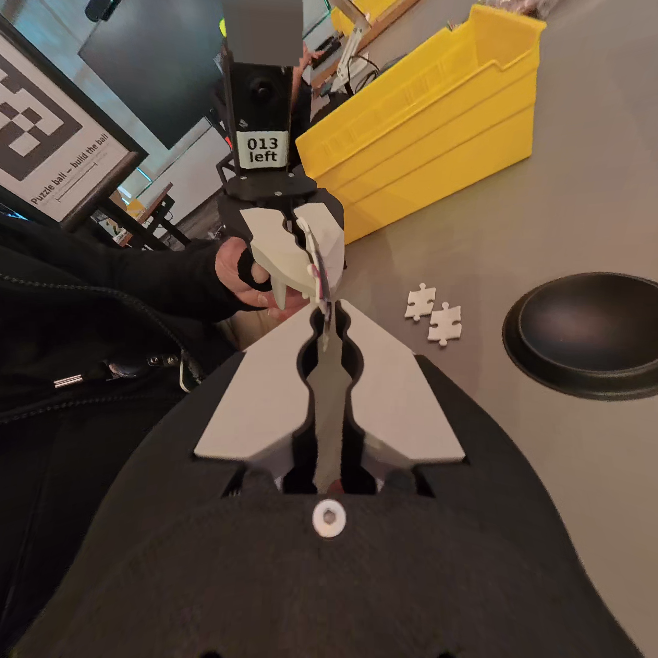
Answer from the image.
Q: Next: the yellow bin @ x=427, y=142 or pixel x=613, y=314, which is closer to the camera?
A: Pixel x=613, y=314.
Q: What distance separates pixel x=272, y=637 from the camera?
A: 3.8 centimetres.
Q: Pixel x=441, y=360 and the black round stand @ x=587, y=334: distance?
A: 8.6 centimetres.
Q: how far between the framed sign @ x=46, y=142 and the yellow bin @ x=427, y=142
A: 63.5 centimetres.
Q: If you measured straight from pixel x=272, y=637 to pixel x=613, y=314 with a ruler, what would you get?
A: 21.9 centimetres.
